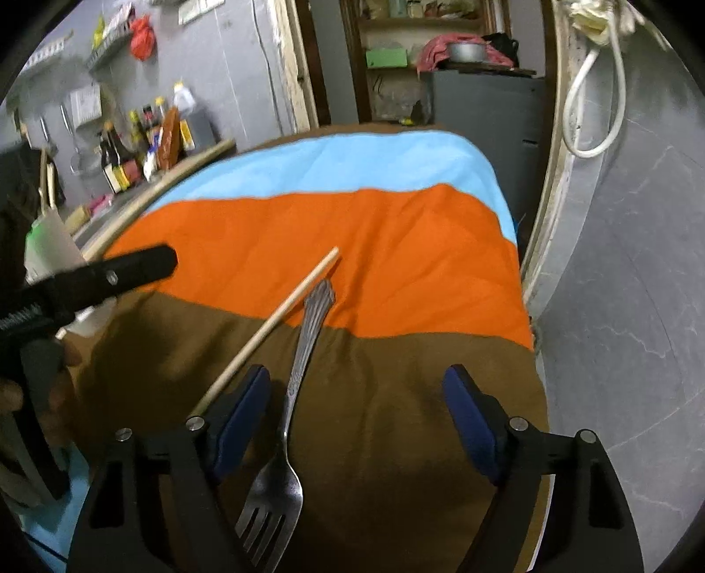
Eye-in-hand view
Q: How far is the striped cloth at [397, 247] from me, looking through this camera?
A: Looks like 7.6 in.
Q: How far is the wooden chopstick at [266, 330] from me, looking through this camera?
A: Looks like 5.8 in.
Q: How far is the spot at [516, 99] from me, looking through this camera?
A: Looks like 25.8 in.
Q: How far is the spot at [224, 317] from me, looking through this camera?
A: Looks like 6.5 in.
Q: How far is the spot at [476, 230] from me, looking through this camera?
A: Looks like 7.8 in.
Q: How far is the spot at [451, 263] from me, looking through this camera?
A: Looks like 6.9 in.
